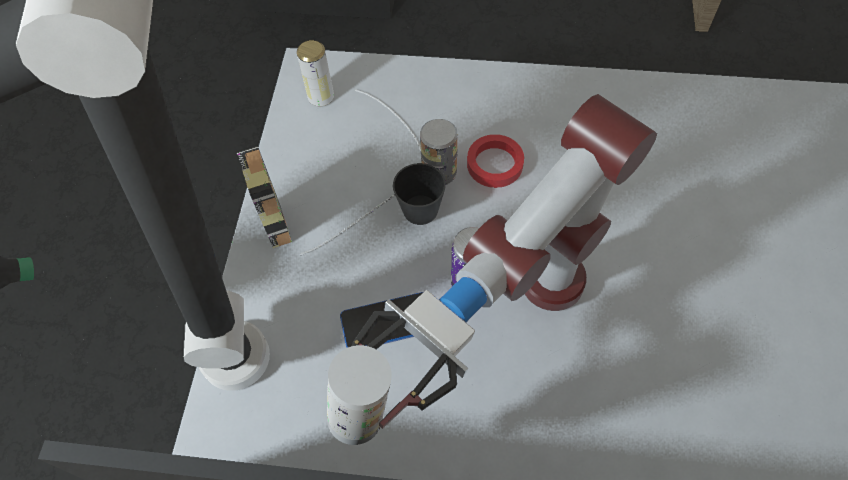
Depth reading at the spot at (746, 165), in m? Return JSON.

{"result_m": 1.32}

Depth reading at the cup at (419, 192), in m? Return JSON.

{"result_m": 1.30}

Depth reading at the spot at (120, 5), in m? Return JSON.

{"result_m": 0.50}

